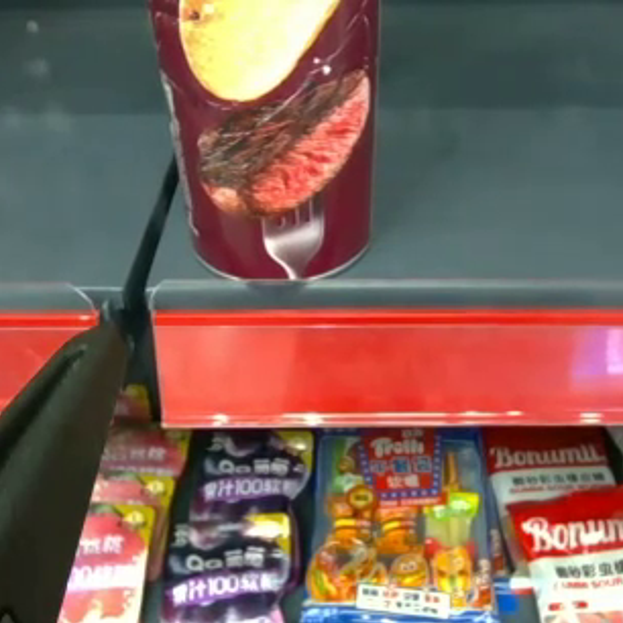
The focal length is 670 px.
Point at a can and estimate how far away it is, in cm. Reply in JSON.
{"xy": [265, 60], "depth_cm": 17.5}
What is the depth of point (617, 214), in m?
0.26
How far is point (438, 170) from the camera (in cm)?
28.7
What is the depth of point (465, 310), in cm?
22.9
